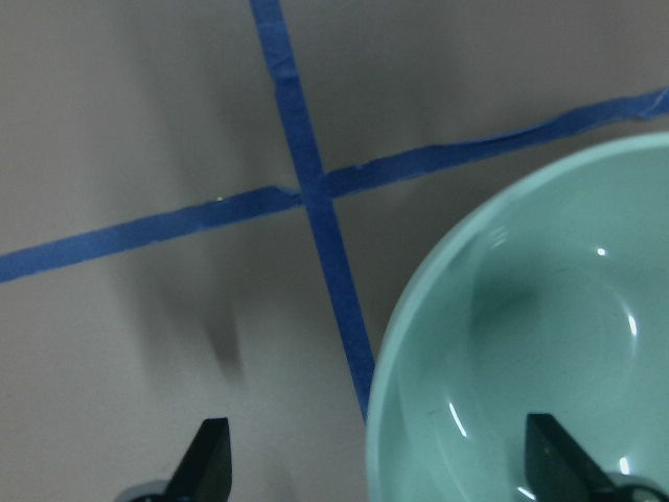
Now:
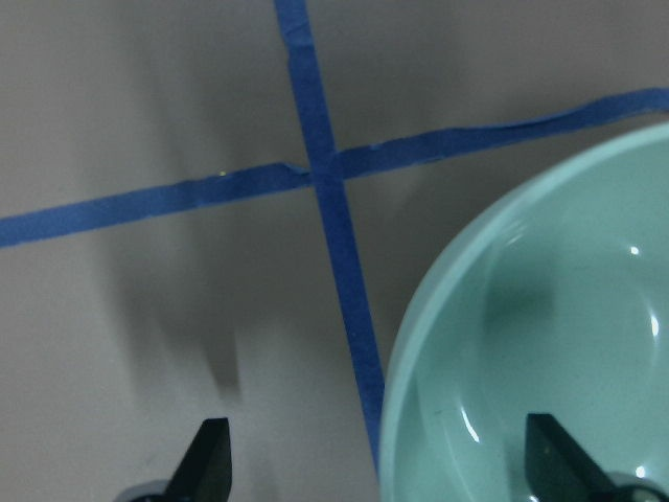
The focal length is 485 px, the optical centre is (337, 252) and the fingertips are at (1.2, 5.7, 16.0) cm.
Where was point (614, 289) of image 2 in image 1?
[592, 290]
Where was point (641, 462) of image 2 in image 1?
[626, 453]
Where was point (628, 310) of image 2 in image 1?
[607, 309]
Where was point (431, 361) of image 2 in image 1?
[419, 364]
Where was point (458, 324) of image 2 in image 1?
[445, 328]
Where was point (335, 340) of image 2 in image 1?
[332, 350]
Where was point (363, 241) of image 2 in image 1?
[353, 254]
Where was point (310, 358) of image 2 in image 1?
[310, 365]
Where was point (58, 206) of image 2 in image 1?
[70, 236]
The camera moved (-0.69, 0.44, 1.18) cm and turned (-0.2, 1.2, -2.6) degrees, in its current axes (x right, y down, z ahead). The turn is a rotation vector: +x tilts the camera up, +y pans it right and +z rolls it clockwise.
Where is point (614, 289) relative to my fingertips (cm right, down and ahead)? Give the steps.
Match in image 1: (592, 290)
Lens distortion: small
With the camera's turn undone = (592, 290) rotated by (0.2, -1.2, 2.6) degrees = (577, 299)
Disparity in x = 577 − 614 = -37 px
Pixels from centre = 577 − 337 = 240 px
Depth = (focal length × move right − pixels from centre × move ahead) / disparity = (485 × (-0.69) − 240 × 1.18) / (-37) = (-334.65 − 283.2) / (-37) = -617.85 / (-37) = 16.7 cm
Right of the camera = (x − centre x) × depth / focal length = (614 − 337) × 16.7 / 485 = 9.5 cm
Down from the camera = (y − centre y) × depth / focal length = (289 − 252) × 16.7 / 485 = 1.3 cm
From the fingertips = (right, down, depth) − fingertips = (9.5, 1.3, 16.7) − (1.2, 5.7, 16.0) = (8.3, -4.4, 0.7) cm
Would closing now pinch that exact spot? no
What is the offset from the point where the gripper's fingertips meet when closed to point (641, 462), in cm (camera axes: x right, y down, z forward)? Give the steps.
Match in image 1: (626, 453)
Lens distortion: small
With the camera's turn undone = (626, 453) rotated by (0.2, -1.2, 2.6) degrees = (603, 461)
Disparity in x = 603 − 641 = -38 px
Pixels from centre = 603 − 337 = 266 px
Depth = (focal length × move right − pixels from centre × move ahead) / disparity = (485 × (-0.69) − 266 × 1.18) / (-38) = (-334.65 − 313.88) / (-38) = -648.53 / (-38) = 17.1 cm
Right of the camera = (x − centre x) × depth / focal length = (641 − 337) × 17.1 / 485 = 10.7 cm
Down from the camera = (y − centre y) × depth / focal length = (462 − 252) × 17.1 / 485 = 7.4 cm
From the fingertips = (right, down, depth) − fingertips = (10.7, 7.4, 17.1) − (1.2, 5.7, 16.0) = (9.5, 1.7, 1.1) cm
Would closing now pinch that exact spot? no
